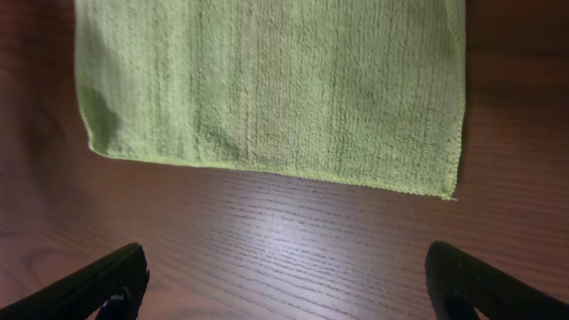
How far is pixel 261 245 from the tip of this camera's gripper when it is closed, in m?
0.123

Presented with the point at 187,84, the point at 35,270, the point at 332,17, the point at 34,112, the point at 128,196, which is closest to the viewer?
the point at 332,17

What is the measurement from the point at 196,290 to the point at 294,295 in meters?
0.089

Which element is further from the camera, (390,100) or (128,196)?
(128,196)

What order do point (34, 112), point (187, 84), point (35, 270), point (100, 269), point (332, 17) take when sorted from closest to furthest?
1. point (100, 269)
2. point (332, 17)
3. point (187, 84)
4. point (34, 112)
5. point (35, 270)

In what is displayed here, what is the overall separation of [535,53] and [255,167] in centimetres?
16.7

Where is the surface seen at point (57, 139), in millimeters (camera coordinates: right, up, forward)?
(-224, 20, 285)

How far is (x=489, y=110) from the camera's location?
0.149 meters

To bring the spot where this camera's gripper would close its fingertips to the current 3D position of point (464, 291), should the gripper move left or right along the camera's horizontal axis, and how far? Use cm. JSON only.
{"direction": "right", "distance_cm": 4.6}

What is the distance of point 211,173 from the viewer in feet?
0.725

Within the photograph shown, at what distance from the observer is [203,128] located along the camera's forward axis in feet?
0.707

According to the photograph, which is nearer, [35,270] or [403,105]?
[403,105]

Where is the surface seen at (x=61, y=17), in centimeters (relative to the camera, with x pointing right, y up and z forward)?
(-19.9, 12.8, 25.8)

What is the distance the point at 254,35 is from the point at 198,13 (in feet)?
0.158

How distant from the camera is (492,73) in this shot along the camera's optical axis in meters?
0.147

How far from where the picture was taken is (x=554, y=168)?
0.143 metres

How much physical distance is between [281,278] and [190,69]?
0.168 m

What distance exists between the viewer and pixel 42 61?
277 millimetres

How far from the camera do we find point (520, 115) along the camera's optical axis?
14.5 cm

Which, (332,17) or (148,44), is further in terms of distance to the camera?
(148,44)

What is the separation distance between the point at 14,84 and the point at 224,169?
0.866 ft

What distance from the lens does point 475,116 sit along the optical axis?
0.499 ft

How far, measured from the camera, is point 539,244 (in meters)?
0.149

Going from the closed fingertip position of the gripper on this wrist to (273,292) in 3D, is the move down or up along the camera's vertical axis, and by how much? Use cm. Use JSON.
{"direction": "down", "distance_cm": 6.5}

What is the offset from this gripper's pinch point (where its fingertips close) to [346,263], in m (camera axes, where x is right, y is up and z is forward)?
(0.043, -0.035, 0.096)

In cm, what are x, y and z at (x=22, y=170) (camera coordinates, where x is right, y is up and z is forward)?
(-28.5, -1.3, 31.4)

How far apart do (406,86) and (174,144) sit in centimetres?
17.1
